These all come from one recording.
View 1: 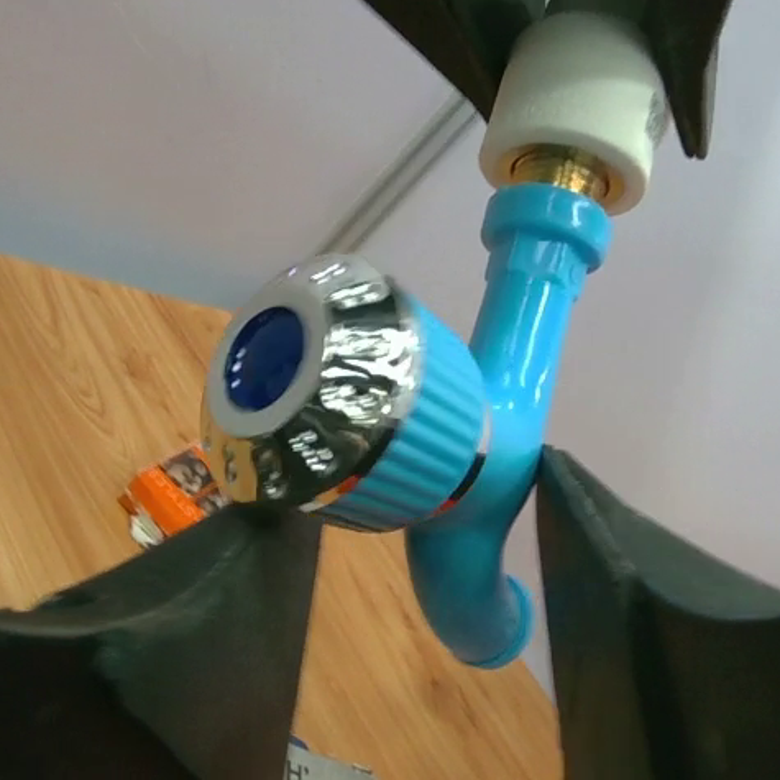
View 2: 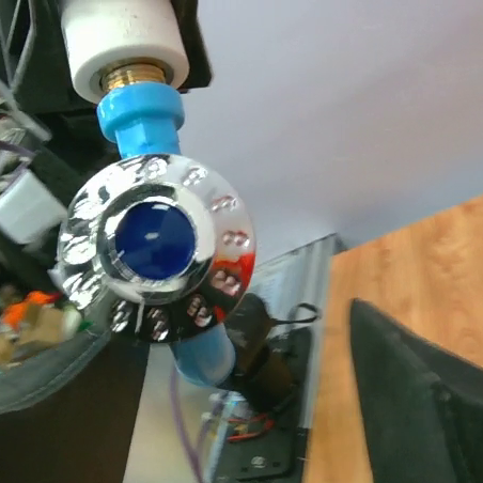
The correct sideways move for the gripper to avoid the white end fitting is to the right.
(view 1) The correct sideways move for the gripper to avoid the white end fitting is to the left.
